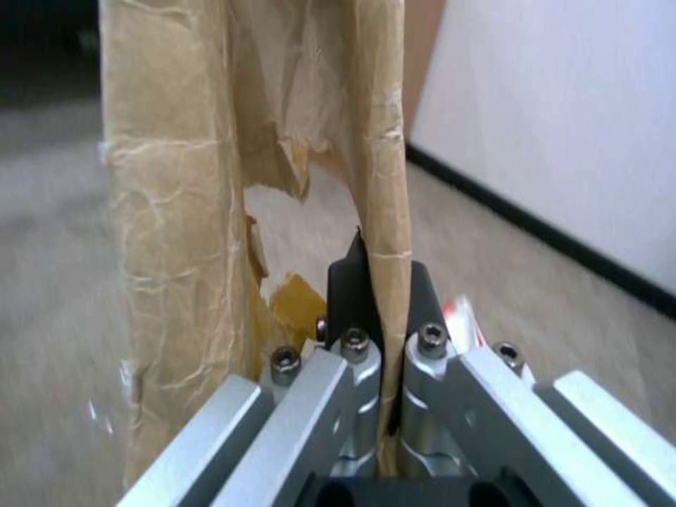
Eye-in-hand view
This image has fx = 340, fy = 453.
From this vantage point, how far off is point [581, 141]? 35.0 in.
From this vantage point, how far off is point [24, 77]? 34.2 in.
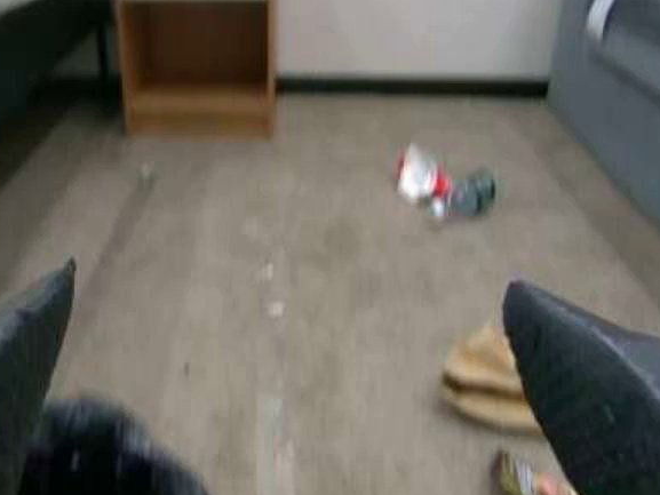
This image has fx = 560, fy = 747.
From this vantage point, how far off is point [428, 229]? 47.4 in.
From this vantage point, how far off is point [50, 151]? 54.6 in.
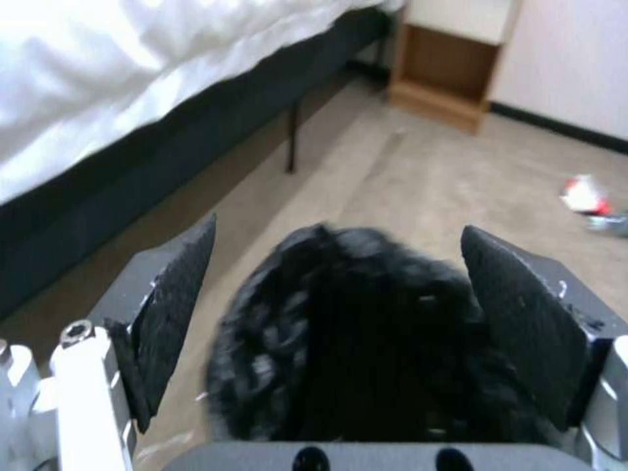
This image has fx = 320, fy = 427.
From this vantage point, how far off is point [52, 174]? 11.6 in.
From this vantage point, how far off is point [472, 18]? 47.6 in.
